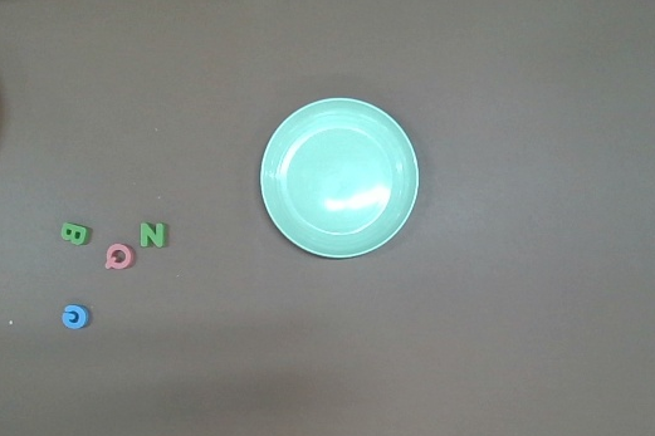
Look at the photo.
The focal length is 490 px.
Input: Does the green plate measure less than 42 centimeters from side to side? Return JSON.
Output: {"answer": true}
